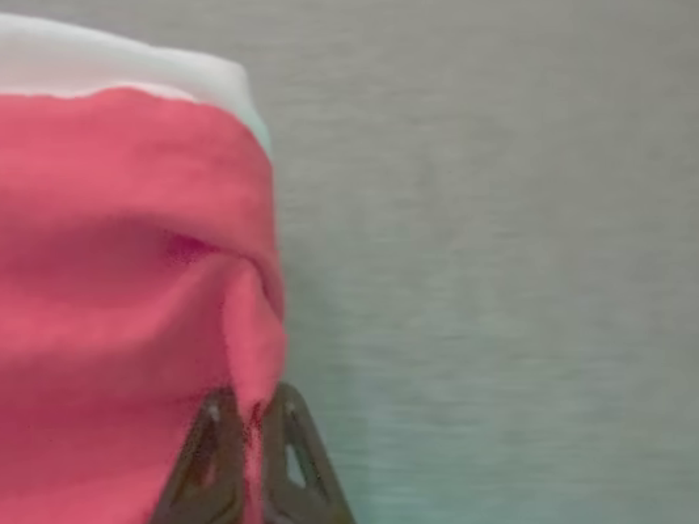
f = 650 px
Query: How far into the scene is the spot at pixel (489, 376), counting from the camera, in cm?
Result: 15.5 cm.
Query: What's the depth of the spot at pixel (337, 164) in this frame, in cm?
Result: 18.4 cm.
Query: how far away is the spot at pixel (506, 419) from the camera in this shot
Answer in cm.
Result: 15.0 cm.
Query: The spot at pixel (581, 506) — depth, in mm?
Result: 142 mm.
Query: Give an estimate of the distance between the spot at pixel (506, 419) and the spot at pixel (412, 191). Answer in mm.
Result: 67 mm.
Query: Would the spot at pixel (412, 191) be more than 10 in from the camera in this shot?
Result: No.
